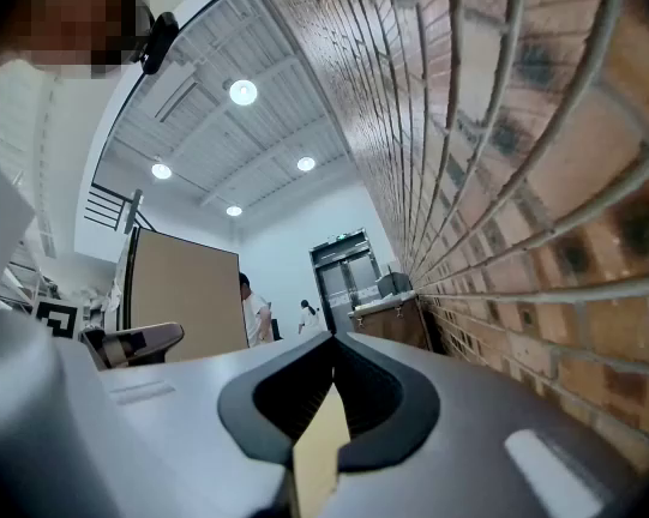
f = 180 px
> At which pixel can you see a brown board, and how far away, in m?
187,300, 1.109 m
> Depth reading at the person seen at 254,313? I need it in m.
1.569
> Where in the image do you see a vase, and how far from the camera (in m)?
not found
> Where in the image do you see a dark door, and how far from the camera (in m)?
344,282, 5.083 m
